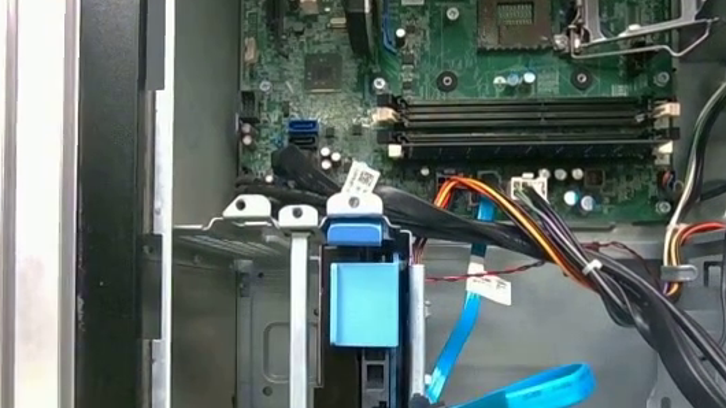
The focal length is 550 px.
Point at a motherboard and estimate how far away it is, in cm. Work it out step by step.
Pixel: (421, 63)
Opposite edges: (241, 86), (674, 86)
Apparent span = 674 - 241 = 433 px
Actual span ≈ 24.4 cm
Depth = focal length * actual span / apparent span = 550 * 24.4 / 433 = 31.0 cm
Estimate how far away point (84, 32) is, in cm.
16.0
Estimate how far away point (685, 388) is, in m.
0.20
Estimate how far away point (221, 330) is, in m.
0.29
